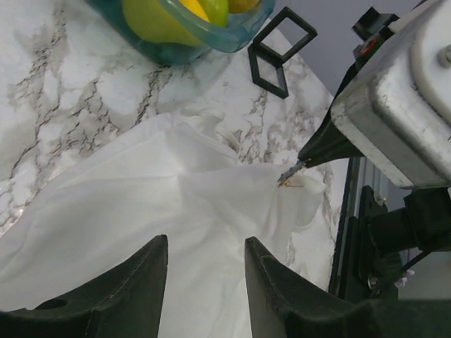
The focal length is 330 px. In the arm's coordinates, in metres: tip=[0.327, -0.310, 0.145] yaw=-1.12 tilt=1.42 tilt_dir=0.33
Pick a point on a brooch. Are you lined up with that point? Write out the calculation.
Brooch: at (287, 177)
Spot straight below the gripper: (205, 243)
Offset right in the image ~ 0.092 m
Offset up in the image ~ 0.083 m
Image right, in the arm's axes = (cos(yaw), sin(yaw)) = (cos(-1.12), sin(-1.12)) = (0.436, -0.900)
Image up, in the arm's axes = (-sin(yaw), cos(yaw)) = (0.900, 0.436)
Move = offset right * image right + offset up * image up = 0.092 * (0.436, -0.900) + 0.083 * (0.900, 0.436) = (0.115, -0.047) m
Target = tip + move = (0.327, -0.310) + (0.115, -0.047) = (0.442, -0.357) m
Distance to move = sqrt(0.115**2 + (-0.047)**2) = 0.124 m
Lined up (within 0.02 m)? 0.124 >= 0.02, so no
